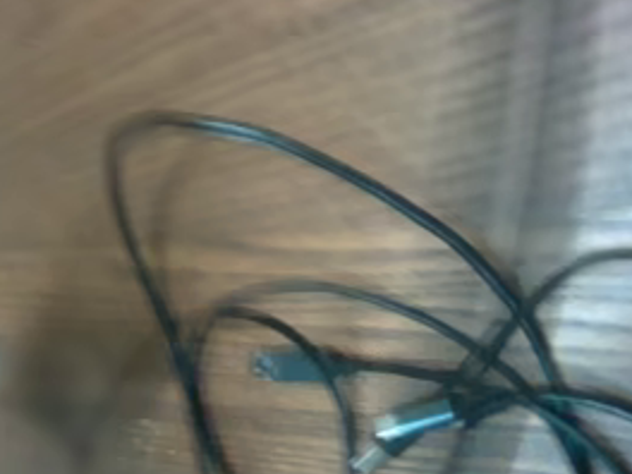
Question: Figure out whether pixel column 298, row 305 or pixel column 554, row 70 is nearer the camera.
Answer: pixel column 554, row 70

Question: Figure out whether pixel column 128, row 269 or pixel column 355, row 70 is nearer the camera.
Answer: pixel column 355, row 70

Question: Figure out whether pixel column 63, row 41 or pixel column 537, row 444 is nearer the camera.
Answer: pixel column 537, row 444

Question: Camera-to-pixel column 432, row 75 range (centimetres)? No need to be exact. Digits only.
Answer: 30

Question: In three-dimensional space, how far apart are pixel column 432, row 75 and pixel column 128, row 269 (centimetres)? No need to be exact. Digits only.
Answer: 17

Question: How far off is pixel column 537, row 444 from pixel column 554, row 70 (centimetres)? No need to be exact. Digits only.
Answer: 13

